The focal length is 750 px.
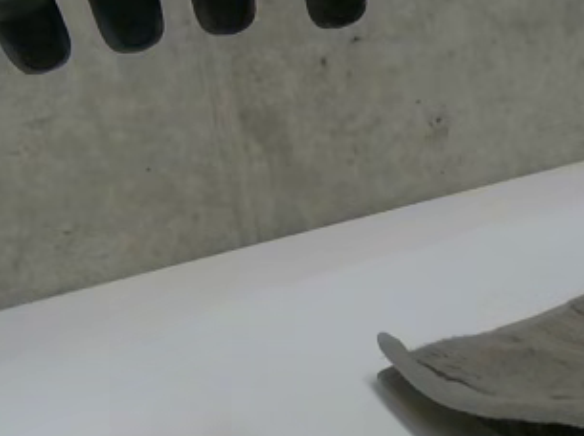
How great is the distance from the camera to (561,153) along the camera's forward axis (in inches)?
32.15

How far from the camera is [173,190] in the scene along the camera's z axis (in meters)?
0.674

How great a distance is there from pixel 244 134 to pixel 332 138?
0.284 ft

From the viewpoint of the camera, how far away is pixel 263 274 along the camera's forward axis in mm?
586

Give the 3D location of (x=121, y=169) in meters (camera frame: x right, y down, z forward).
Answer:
(-0.143, -0.041, 0.657)

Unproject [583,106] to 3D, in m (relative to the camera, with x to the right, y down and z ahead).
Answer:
(0.323, -0.125, 0.819)

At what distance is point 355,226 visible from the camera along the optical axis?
705 mm

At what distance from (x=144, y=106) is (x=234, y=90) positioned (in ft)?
0.263

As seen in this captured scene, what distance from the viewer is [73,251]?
65.1 centimetres

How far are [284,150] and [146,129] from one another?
0.126 metres

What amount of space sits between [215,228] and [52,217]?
13.8 centimetres

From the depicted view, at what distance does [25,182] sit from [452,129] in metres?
0.407

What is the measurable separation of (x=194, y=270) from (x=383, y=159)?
22.2 centimetres

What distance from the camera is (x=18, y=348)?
1.636 ft

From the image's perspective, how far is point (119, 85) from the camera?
0.648 meters

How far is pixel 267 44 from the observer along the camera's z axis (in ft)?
2.256

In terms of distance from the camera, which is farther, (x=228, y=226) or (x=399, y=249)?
(x=228, y=226)

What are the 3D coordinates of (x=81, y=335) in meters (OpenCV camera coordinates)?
(-0.138, 0.078, 0.504)

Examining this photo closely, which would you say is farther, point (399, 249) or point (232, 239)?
point (232, 239)

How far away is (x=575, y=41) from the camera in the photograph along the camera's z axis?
80.5cm
